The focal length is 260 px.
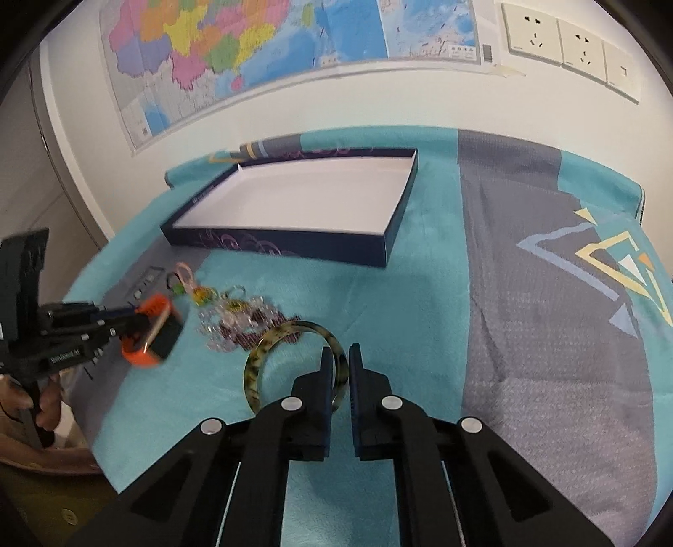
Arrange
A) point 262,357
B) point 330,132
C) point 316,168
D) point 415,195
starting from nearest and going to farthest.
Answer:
point 262,357, point 415,195, point 316,168, point 330,132

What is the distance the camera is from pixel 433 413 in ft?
0.376

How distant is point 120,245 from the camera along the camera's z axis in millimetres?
363

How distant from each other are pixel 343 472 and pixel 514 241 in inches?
8.42

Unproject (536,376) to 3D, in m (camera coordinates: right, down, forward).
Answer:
(0.113, 0.049, 0.109)

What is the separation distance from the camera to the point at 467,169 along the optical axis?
27.4cm

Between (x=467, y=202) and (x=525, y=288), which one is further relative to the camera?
(x=467, y=202)

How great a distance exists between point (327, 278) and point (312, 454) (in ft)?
0.470

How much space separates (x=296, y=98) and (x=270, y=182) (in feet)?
0.551

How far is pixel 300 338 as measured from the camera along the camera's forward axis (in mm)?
164

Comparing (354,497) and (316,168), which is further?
(316,168)

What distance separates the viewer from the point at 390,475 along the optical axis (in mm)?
98

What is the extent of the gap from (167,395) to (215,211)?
26.7 cm

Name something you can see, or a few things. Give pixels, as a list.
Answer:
- mottled bangle (274, 354)

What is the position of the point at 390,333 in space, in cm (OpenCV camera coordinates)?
(3.2, 2.6, 15.3)

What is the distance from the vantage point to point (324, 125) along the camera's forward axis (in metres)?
0.368

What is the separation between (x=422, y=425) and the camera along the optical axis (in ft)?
0.211

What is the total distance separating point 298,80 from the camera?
0.316m
